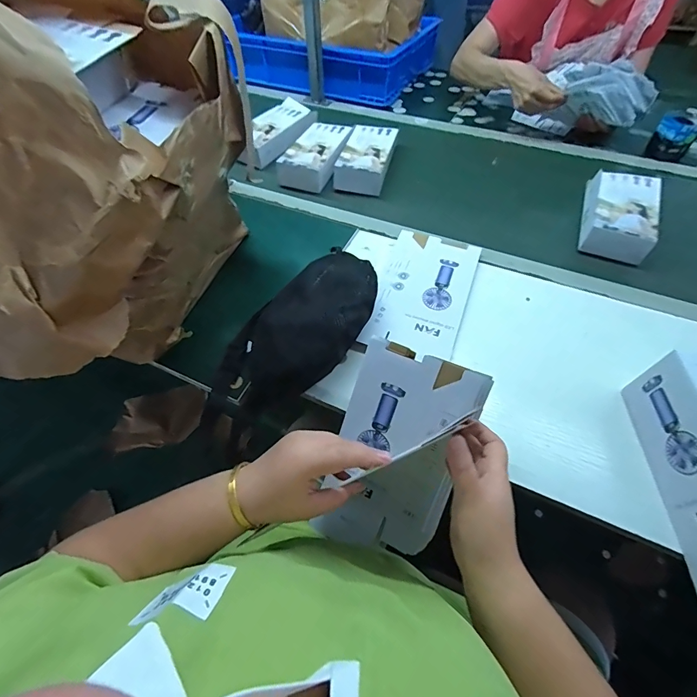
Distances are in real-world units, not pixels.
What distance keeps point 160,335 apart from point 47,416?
4.001ft

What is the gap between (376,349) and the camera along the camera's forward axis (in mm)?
489

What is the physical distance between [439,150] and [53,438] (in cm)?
158.8

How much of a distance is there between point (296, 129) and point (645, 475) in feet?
3.032

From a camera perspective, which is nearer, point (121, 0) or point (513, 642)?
point (513, 642)

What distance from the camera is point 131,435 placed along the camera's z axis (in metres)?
1.225

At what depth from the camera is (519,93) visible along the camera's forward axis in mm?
823

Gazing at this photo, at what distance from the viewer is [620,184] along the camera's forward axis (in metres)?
0.688

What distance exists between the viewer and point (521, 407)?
0.519m

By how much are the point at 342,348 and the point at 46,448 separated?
1.431 m

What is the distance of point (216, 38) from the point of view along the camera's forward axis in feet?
1.481

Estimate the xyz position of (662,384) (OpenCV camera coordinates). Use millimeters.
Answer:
(362, 42, 447)

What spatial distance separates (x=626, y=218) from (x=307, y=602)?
2.347 ft

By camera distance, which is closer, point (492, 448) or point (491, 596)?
point (491, 596)

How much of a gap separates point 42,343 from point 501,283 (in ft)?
1.995

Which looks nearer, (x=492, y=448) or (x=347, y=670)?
(x=347, y=670)

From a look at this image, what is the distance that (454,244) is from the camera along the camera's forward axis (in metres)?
0.677

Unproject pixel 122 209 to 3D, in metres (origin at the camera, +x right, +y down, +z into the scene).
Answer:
(-0.208, -0.128, 0.355)

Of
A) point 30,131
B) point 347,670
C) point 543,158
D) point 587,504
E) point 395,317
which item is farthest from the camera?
point 543,158

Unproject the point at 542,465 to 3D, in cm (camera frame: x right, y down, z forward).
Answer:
(24.0, 14.5, 47.7)

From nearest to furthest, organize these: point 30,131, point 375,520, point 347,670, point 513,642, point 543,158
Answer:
point 347,670, point 513,642, point 30,131, point 375,520, point 543,158

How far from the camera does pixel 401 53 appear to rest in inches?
37.37

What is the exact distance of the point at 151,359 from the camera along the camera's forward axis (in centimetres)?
56.3
